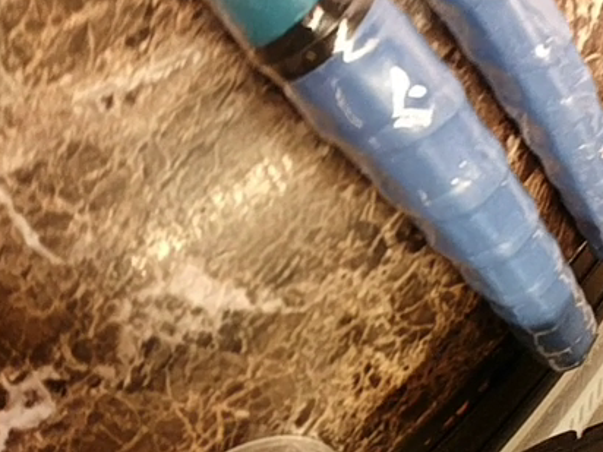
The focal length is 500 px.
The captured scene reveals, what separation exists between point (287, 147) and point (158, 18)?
3.6cm

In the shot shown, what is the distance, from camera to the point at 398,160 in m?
0.089

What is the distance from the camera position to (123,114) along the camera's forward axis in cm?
8.0

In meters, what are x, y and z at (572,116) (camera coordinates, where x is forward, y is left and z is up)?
(0.116, -0.070, 0.030)

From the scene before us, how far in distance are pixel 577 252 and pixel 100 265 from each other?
0.185 metres

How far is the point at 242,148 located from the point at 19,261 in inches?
1.78

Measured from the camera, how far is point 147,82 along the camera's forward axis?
81mm

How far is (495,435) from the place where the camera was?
7.17 inches

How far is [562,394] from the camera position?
204 mm

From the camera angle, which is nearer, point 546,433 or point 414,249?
point 414,249

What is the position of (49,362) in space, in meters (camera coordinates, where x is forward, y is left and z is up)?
(0.080, 0.045, -0.023)

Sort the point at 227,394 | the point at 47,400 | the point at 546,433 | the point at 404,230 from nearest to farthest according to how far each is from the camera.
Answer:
the point at 47,400, the point at 227,394, the point at 404,230, the point at 546,433

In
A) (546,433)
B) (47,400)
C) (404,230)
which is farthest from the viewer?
(546,433)

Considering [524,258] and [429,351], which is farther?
[429,351]

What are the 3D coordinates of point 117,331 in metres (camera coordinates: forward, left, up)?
(0.087, 0.034, -0.019)

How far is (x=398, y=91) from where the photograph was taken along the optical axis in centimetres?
8.0

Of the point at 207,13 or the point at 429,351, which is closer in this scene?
the point at 207,13

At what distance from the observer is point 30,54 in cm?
6.9

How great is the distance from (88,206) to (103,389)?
35 mm

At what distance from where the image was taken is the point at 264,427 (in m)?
0.111

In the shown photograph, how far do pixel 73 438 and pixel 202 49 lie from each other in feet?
0.252

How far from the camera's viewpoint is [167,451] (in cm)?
9.7

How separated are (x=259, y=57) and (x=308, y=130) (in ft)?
0.086
